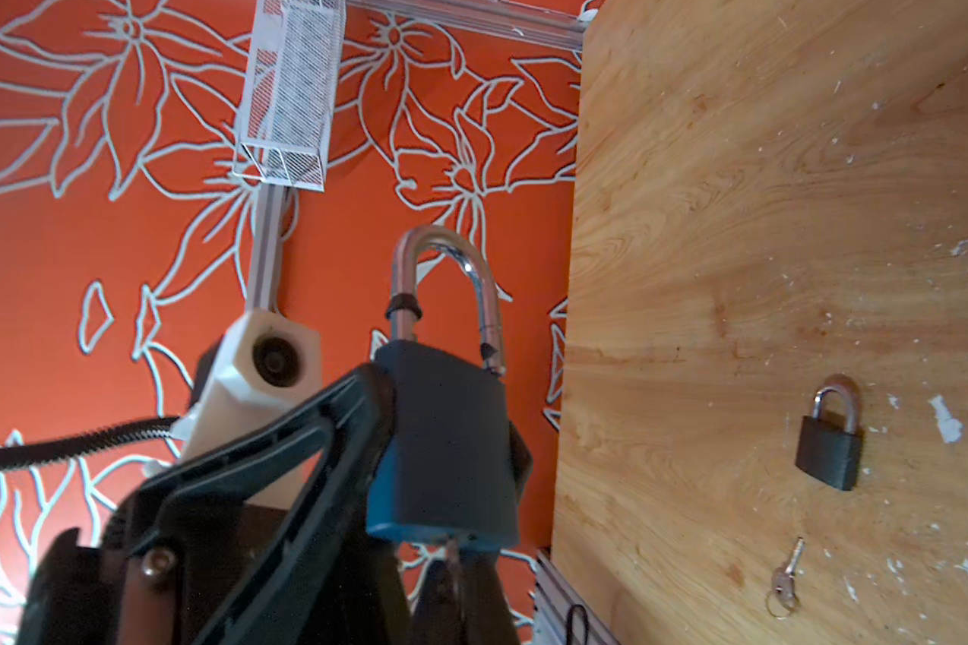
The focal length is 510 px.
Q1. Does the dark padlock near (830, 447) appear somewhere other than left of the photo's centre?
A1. yes

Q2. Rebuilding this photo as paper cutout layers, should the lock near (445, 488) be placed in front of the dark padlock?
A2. yes

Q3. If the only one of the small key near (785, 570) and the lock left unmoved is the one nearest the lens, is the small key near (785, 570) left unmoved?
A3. no

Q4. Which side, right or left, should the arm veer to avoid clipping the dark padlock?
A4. left

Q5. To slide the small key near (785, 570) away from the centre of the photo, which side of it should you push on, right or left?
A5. left

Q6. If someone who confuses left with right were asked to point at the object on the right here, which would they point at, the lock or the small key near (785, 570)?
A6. the lock

